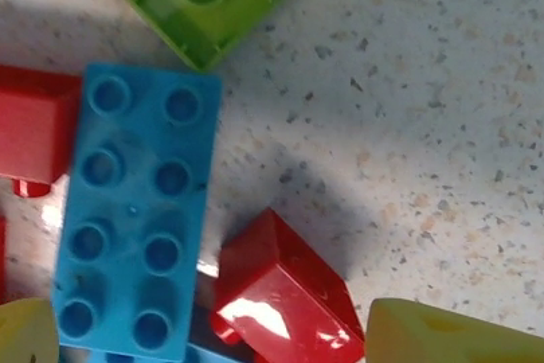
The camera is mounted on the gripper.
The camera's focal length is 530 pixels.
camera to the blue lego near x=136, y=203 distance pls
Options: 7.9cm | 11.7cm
11.7cm
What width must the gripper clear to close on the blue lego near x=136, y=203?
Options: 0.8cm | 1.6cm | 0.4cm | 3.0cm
3.0cm
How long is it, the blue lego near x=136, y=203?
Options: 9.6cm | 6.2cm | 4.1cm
6.2cm
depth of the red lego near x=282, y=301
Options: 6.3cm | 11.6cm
11.6cm
